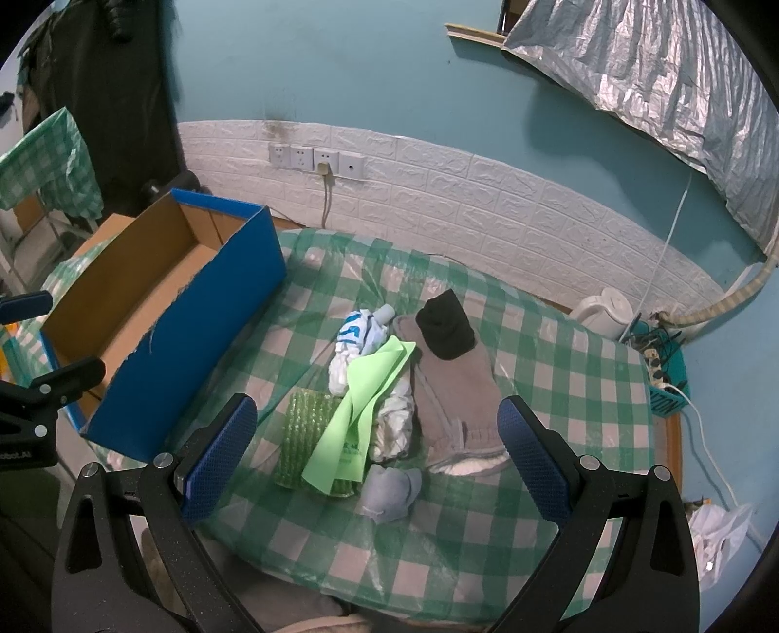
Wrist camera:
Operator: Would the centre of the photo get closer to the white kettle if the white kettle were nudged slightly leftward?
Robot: yes
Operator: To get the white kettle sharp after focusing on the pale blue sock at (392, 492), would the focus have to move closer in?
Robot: no
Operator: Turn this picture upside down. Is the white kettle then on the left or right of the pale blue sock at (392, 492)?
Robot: left
